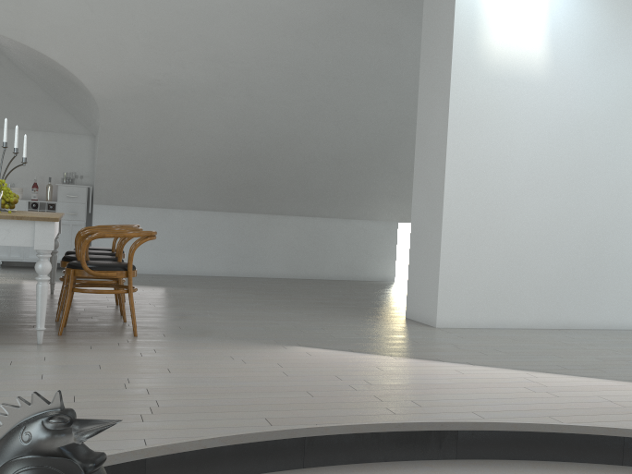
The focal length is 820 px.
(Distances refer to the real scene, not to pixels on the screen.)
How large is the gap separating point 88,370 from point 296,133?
6335 millimetres

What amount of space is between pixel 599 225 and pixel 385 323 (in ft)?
7.31

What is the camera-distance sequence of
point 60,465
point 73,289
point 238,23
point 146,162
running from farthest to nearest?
point 146,162 → point 238,23 → point 73,289 → point 60,465

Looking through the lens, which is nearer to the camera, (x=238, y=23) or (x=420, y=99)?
(x=420, y=99)

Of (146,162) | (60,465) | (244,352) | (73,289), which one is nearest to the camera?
(60,465)

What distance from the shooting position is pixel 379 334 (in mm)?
6419

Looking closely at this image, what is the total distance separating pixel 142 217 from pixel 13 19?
348 centimetres

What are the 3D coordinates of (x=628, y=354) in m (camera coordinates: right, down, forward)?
(2.35, 0.88, 6.00)

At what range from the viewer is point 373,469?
3481mm

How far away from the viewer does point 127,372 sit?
14.7 feet

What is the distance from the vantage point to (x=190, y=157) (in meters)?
10.6

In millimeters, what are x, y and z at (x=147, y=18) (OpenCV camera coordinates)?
(-1744, -2265, 8682)

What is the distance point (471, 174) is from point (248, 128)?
394 cm

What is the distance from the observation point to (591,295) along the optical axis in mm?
7477

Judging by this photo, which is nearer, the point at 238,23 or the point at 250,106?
the point at 238,23

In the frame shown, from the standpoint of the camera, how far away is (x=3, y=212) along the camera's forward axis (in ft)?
19.6

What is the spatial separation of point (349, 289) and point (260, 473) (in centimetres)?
720

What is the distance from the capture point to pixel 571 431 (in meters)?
3.70

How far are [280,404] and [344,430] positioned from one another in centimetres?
46

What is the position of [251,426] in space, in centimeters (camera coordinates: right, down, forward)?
(-27, 79, 345)

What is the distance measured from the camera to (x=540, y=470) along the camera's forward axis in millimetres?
3552

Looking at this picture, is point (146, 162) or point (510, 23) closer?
point (510, 23)

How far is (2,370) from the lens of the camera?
441cm
